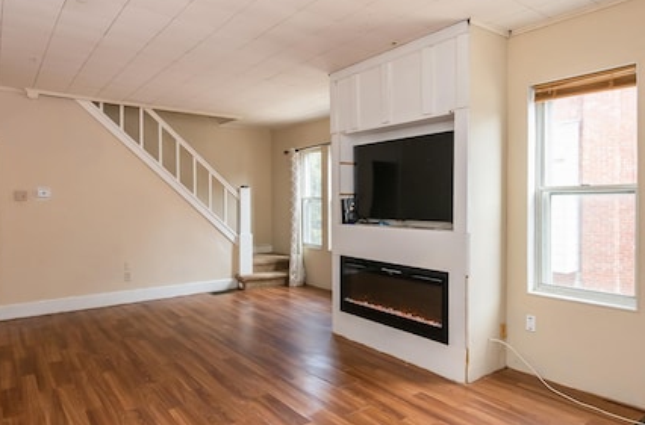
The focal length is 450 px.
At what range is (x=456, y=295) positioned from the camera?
3.34 metres

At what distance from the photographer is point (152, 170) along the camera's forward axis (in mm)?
6444

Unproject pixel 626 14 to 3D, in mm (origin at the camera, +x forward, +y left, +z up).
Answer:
(2858, -2018, 1315)

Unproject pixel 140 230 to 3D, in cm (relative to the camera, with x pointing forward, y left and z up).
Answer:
(637, 249, -26)

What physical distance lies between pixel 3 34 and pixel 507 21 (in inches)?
154

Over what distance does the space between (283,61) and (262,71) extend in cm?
41

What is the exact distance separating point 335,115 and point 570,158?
2.22 metres

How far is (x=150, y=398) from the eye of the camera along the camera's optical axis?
10.5 feet

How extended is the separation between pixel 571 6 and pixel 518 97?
70 cm

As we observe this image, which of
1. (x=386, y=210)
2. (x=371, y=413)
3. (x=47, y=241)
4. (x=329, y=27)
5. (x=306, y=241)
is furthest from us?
(x=306, y=241)

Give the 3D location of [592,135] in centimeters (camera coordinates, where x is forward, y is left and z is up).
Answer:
(316, -199, 57)

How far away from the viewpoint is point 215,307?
19.3ft

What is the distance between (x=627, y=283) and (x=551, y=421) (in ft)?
3.59

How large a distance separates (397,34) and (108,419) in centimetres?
342

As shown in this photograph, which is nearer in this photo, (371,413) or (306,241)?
(371,413)

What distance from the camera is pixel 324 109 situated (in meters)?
6.42

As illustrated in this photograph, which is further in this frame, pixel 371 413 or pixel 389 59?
pixel 389 59

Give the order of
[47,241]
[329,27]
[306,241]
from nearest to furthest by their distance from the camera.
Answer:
1. [329,27]
2. [47,241]
3. [306,241]

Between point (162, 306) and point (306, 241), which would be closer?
point (162, 306)

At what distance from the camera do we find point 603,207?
3.09 m

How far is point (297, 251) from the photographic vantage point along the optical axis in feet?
23.9

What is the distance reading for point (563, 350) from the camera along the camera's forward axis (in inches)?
125

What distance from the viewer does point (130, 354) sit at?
13.7 feet
